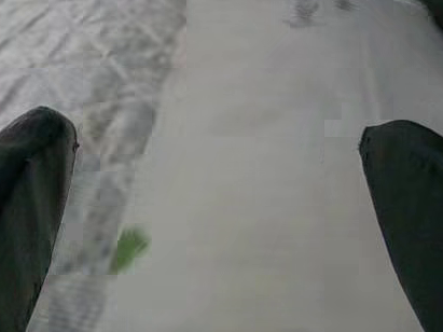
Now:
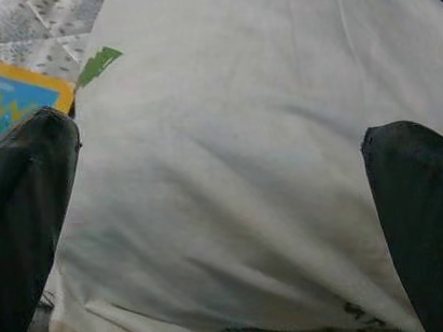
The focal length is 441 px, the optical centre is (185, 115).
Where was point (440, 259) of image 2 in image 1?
on the gripper
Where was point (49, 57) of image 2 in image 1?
[97, 194]
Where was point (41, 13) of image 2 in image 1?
[94, 139]
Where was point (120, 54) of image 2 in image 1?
[147, 242]
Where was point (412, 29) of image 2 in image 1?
out of view
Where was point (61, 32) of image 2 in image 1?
[112, 161]
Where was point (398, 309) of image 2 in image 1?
out of view
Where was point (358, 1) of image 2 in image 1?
hidden
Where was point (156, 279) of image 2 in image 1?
out of view
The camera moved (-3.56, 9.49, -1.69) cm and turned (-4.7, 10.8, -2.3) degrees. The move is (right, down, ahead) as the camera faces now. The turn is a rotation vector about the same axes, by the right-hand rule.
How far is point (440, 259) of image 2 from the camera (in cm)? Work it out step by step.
Match in image 1: it moves with the camera, so can't triangulate
Depth: about 7.3 cm
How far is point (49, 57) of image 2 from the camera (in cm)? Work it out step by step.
Match in image 1: (97, 194)
Lens distortion: small
Corrected for the turn = (97, 194) rotated by (4.7, -10.8, 2.3) degrees = (5, 155)
Shift in y = 155 - 57 = 98 px
Pixels from centre = 155 - 115 = 40 px
Depth = (focal length * move down - pixels from centre * move ahead) / shift = (441 * 9.49 - 40 * (-1.69)) / 98 = (4185.09 - (-67.6)) / 98 = 4252.69 / 98 = 43.4 cm
